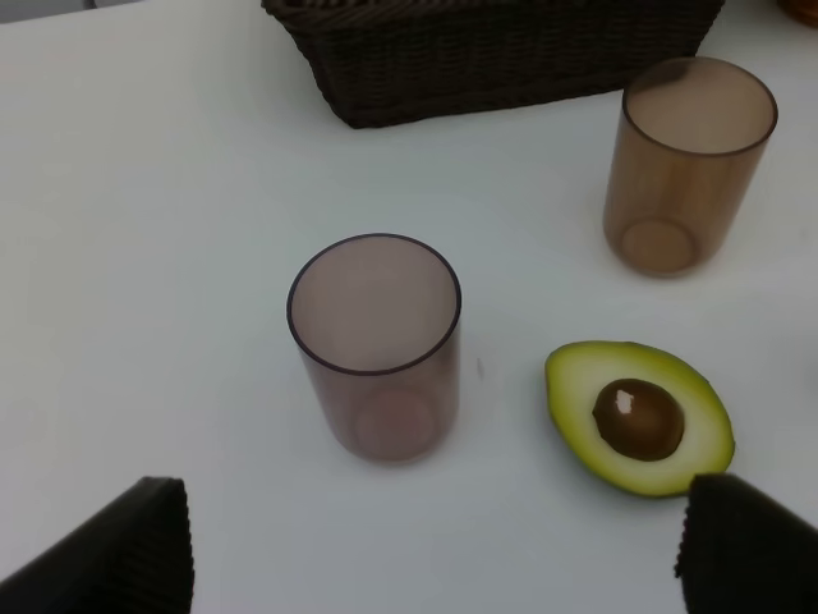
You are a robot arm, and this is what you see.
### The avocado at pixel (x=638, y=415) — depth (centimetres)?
34.1 cm, roughly.

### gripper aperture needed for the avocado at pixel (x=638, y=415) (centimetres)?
It measures about 7.6 cm.

